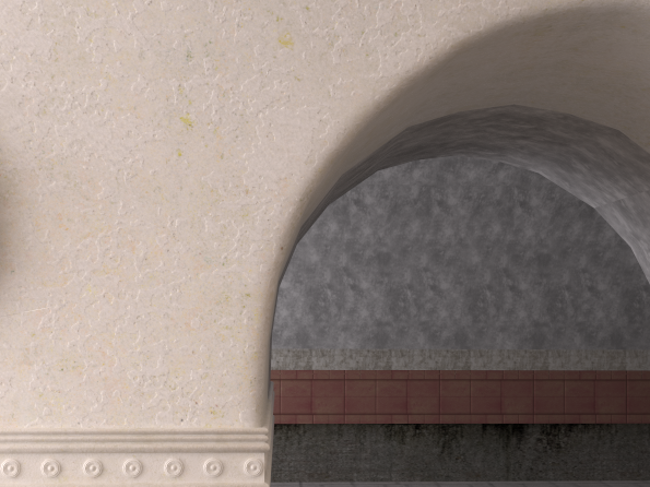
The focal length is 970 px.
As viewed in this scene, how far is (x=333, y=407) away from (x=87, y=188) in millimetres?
8632

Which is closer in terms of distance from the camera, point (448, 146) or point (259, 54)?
point (259, 54)

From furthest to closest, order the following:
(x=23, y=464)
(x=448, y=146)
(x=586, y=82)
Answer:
(x=448, y=146), (x=586, y=82), (x=23, y=464)

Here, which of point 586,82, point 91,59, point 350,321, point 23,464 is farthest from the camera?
point 350,321

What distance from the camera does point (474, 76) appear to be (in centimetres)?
445

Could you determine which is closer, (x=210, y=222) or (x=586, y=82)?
(x=210, y=222)

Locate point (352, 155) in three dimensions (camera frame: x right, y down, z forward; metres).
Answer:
(0.13, -0.43, 4.72)

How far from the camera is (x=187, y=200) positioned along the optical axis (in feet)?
12.5

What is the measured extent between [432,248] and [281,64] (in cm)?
845

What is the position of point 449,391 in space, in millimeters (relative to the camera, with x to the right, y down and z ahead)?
(1571, 1867, 12132)

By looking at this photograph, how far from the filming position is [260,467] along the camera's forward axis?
390 cm

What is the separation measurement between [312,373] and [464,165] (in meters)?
3.20

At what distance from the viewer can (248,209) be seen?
3834 mm

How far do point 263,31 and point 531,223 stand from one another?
28.5 ft

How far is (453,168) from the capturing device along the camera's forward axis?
11.3 meters

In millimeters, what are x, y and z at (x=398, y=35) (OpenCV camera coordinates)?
(270, -766, 3609)

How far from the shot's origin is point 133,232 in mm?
3834

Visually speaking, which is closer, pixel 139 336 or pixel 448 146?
pixel 139 336

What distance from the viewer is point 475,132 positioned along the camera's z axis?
6.21 m

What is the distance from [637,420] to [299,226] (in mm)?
8735

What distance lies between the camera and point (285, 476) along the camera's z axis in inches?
475

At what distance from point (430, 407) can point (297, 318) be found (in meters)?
2.02

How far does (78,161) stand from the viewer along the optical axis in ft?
12.3
